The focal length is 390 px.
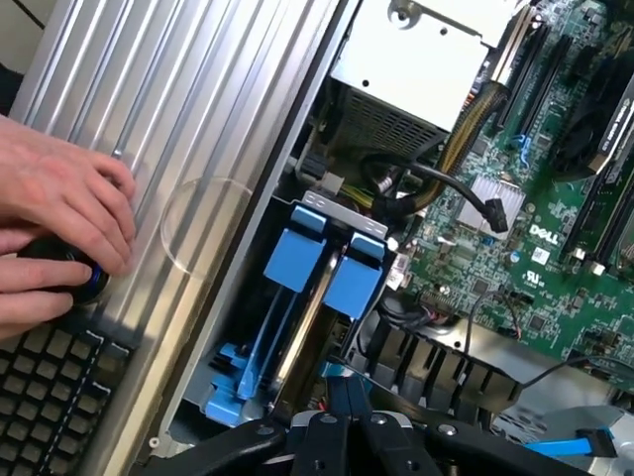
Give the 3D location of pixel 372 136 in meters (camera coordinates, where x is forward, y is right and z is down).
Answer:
(0.242, 0.035, -0.066)

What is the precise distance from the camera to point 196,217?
0.35 meters

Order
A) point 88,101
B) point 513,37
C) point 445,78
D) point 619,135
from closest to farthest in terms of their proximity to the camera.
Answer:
point 445,78 < point 619,135 < point 513,37 < point 88,101

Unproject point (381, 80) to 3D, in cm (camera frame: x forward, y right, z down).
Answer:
(18.0, 3.0, -7.5)

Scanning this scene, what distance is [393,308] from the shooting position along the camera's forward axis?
33.4cm

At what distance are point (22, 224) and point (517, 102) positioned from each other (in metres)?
0.41

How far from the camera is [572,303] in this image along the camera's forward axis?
0.33 meters

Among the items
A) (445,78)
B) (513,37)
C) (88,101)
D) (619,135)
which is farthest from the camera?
(88,101)

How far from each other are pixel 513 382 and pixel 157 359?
0.976 ft

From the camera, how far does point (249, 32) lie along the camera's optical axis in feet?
1.14

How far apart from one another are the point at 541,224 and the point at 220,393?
0.953 feet

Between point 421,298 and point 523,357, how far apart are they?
0.12 metres

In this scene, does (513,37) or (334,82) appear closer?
(334,82)

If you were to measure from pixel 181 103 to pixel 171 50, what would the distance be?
0.05 metres

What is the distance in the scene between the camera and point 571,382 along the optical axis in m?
0.35

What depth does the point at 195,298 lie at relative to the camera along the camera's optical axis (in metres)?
0.36

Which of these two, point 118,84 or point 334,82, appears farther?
point 118,84

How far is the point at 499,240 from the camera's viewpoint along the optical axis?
331 millimetres

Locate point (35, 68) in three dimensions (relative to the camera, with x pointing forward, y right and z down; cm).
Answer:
(34.5, -25.2, -15.5)

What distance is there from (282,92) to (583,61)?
256 millimetres

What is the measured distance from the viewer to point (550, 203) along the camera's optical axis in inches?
13.05

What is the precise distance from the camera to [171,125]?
1.152ft

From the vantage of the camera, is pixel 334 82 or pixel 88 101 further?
pixel 88 101
